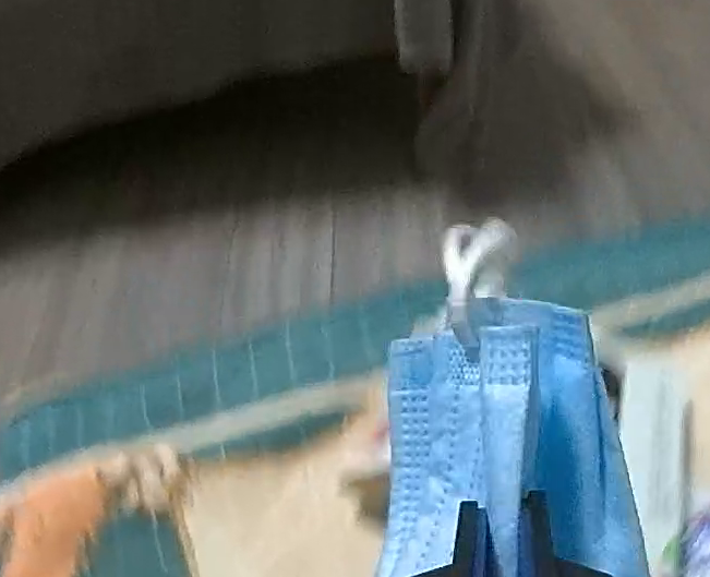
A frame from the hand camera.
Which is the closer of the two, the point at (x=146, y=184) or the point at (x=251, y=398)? the point at (x=251, y=398)
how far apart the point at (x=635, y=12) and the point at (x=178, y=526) 108.7 centimetres
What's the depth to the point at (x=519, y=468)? 11.3 centimetres
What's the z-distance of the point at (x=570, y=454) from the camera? 12.3 centimetres
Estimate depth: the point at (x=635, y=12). 101.7 centimetres
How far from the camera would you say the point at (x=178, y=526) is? 28.1 centimetres
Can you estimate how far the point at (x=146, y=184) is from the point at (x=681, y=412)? 76.8 centimetres
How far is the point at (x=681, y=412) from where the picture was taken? 25.1 centimetres
